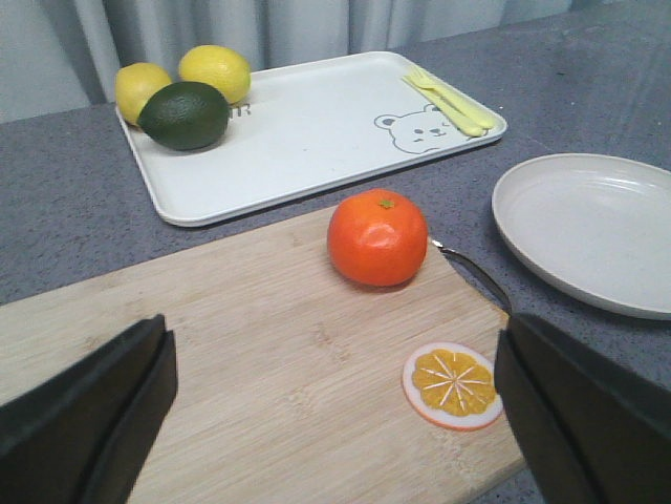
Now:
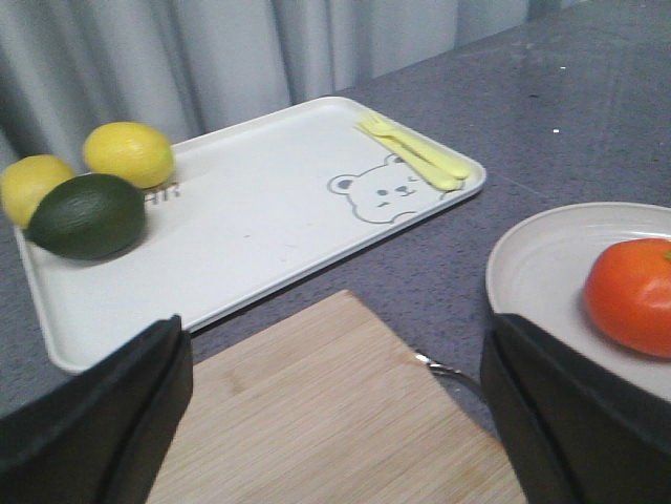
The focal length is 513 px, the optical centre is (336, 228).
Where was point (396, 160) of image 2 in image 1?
[434, 108]
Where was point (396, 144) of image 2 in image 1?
[436, 96]
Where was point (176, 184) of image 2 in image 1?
[248, 105]
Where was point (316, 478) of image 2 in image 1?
[350, 297]
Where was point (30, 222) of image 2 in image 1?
[141, 112]
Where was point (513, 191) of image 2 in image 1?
[526, 144]
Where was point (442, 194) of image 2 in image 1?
[468, 138]
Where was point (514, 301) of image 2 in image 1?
[510, 217]
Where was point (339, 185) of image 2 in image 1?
[383, 122]
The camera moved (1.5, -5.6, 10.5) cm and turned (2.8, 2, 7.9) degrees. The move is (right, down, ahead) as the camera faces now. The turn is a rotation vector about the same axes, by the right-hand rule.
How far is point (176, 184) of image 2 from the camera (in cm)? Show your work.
In image 1: (248, 105)
Lens distortion: small
Corrected for the turn = (248, 105) rotated by (-2.8, -2, -7.9) degrees = (216, 145)
Disparity in x = 216 - 176 = 40 px
Pixels from centre = 216 - 336 = -120 px
Depth = (focal length · move right - pixels from centre · move ahead) / disparity = (513 · 1.5 - (-120) · 10.5) / 40 = (769.5 - (-1260)) / 40 = 2029.5 / 40 = 50.7 cm
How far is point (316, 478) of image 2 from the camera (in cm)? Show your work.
In image 1: (350, 297)
Lens distortion: small
Corrected for the turn = (350, 297) rotated by (-2.8, -2, -7.9) degrees = (343, 321)
Disparity in y = 321 - 478 = -157 px
Pixels from centre = 321 - 228 = 93 px
Depth = (focal length · move down - pixels from centre · move ahead) / disparity = (513 · (-5.6) - 93 · 10.5) / (-157) = (-2872.8 - 976.5) / (-157) = -3849.3 / (-157) = 24.5 cm
